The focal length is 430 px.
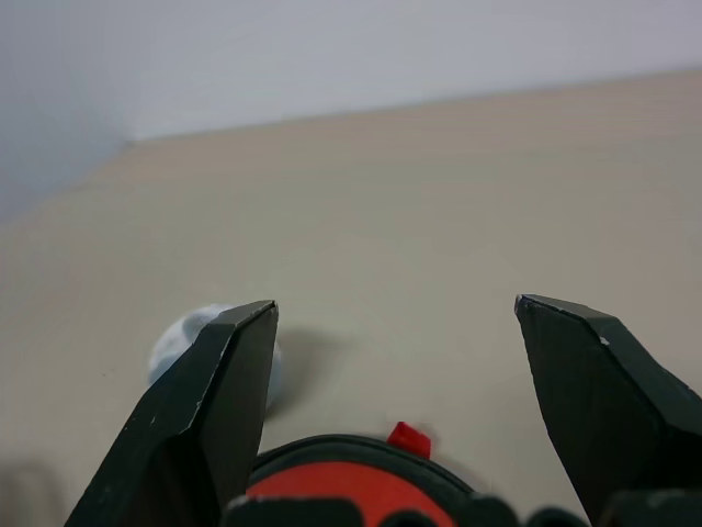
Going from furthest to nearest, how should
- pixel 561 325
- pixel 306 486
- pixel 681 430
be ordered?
pixel 306 486, pixel 561 325, pixel 681 430

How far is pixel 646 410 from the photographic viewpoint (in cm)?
6.1

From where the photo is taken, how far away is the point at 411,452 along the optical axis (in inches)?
7.59

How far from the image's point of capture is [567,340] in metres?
0.08

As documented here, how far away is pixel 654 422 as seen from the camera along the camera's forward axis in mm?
59

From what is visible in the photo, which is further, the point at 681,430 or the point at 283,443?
the point at 283,443

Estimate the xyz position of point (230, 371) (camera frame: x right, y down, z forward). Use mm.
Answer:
(-19, 18, 71)

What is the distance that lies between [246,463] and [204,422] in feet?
0.07

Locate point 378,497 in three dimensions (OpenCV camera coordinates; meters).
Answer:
(0.014, 0.098, 0.180)

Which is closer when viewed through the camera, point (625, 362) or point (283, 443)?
point (625, 362)

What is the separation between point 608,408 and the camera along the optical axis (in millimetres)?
67

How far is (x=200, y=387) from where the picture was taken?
0.06 m

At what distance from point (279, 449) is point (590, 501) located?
16.5 centimetres

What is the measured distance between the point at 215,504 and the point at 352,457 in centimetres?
14.6

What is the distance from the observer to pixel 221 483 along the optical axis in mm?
65

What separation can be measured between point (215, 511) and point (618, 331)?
7.1 centimetres

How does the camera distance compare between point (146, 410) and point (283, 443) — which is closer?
point (146, 410)

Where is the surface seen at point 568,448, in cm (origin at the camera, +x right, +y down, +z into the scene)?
(4.1, 3.4, 7.8)

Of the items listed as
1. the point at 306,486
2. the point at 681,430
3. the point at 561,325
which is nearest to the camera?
the point at 681,430

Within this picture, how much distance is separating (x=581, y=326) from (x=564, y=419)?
0.75 inches

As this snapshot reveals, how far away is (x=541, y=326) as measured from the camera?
0.295 feet

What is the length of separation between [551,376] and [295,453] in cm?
15.3

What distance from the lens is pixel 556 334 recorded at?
0.08 meters
